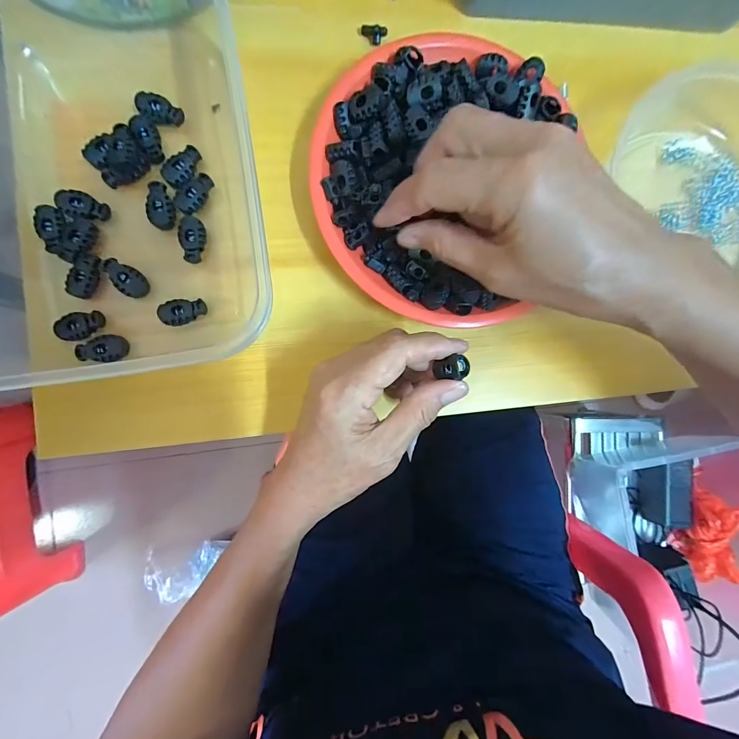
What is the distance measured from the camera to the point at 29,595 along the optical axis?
614 mm

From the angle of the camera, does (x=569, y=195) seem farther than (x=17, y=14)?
No

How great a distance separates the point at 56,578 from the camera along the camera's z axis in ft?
2.183

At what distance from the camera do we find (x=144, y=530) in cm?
74.9

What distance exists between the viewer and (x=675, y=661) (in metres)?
0.334

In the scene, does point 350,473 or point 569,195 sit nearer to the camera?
point 569,195

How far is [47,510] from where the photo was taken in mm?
701

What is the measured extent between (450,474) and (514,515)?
87mm

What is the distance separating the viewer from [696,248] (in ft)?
0.547

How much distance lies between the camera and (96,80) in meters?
0.239

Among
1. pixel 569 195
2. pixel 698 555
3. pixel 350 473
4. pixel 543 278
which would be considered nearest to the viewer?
pixel 569 195

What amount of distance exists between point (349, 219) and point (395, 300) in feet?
0.194

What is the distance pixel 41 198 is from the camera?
0.751ft

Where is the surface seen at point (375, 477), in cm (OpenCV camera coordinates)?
(0.3, 6.1, 20.4)

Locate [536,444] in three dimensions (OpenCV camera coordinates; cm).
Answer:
(20.7, 9.3, 44.9)

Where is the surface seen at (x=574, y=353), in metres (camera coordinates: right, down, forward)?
(0.163, -0.013, 0.288)

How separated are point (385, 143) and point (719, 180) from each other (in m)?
0.286

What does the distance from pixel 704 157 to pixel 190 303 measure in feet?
1.385

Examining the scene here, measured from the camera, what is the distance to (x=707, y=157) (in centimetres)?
29.9

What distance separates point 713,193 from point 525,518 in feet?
1.156

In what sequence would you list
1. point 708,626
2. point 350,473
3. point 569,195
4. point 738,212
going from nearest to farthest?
point 569,195
point 350,473
point 738,212
point 708,626

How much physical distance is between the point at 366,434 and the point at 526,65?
0.271 m
